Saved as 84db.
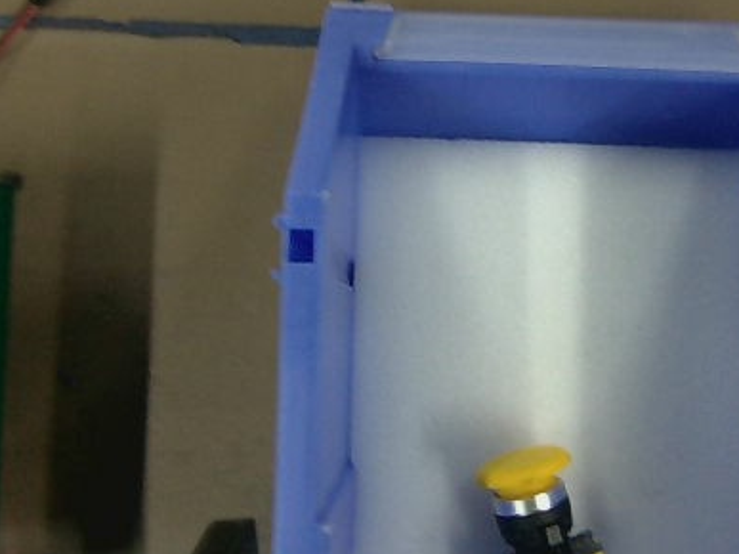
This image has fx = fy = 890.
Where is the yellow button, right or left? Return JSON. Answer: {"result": "right"}
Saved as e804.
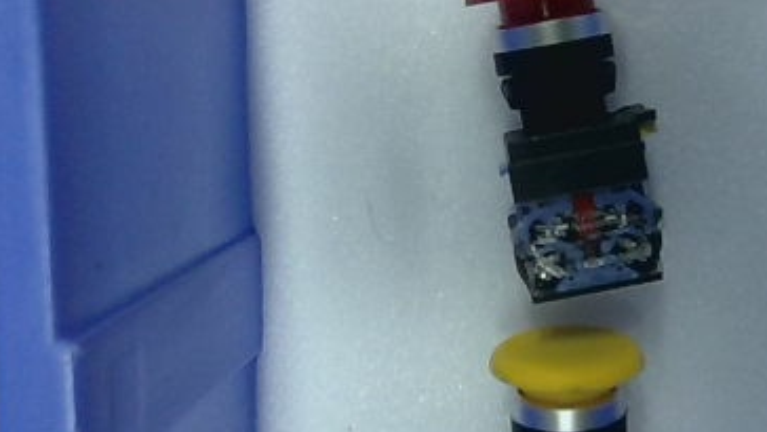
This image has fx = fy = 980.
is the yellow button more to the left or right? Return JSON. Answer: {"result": "right"}
